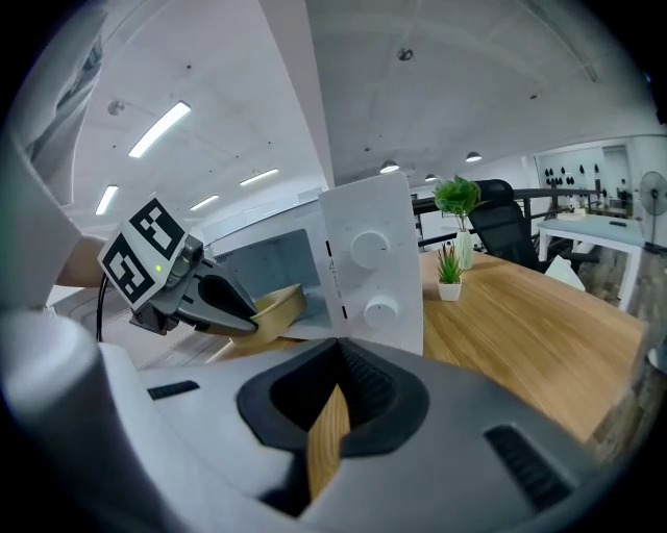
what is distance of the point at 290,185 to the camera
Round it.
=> 488 centimeters
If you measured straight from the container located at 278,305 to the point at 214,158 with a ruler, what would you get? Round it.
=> 491 centimeters
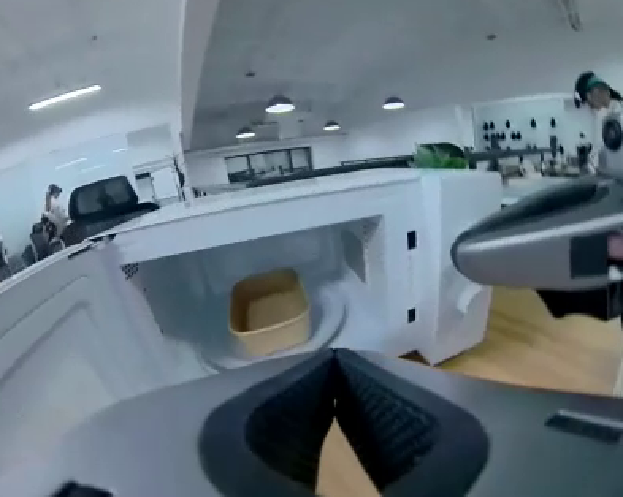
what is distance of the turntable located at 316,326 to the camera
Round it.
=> 35 centimeters
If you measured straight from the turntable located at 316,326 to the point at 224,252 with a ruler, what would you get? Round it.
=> 25 centimeters
